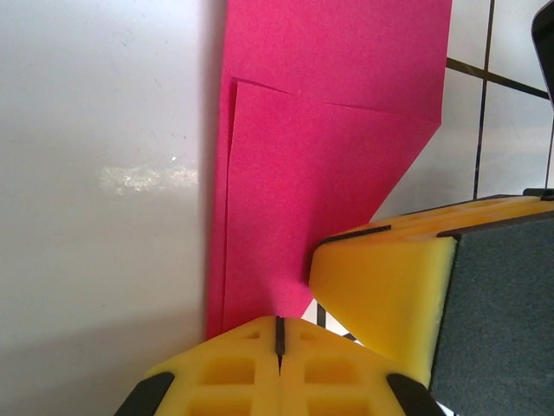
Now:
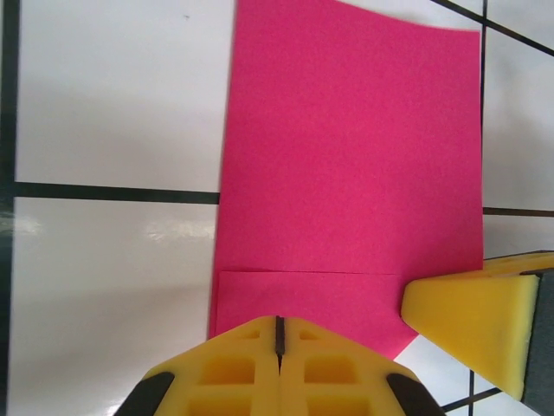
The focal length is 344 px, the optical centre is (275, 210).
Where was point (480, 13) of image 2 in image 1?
out of view
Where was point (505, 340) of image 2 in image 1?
moved
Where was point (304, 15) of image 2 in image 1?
out of view
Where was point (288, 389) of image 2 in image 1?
on the gripper
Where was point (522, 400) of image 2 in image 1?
moved
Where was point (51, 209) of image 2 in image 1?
out of view
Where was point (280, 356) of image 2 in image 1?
on the gripper
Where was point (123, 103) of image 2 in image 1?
out of view
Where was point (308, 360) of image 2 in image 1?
on the gripper
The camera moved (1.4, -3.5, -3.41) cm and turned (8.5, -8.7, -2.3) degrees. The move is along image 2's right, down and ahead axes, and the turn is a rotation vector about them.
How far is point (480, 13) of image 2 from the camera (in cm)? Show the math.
In image 1: out of view, so can't triangulate
Estimated depth ~ 17.8 cm
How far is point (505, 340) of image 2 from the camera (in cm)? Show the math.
In image 1: it moved, so can't triangulate
Estimated depth ~ 9.7 cm
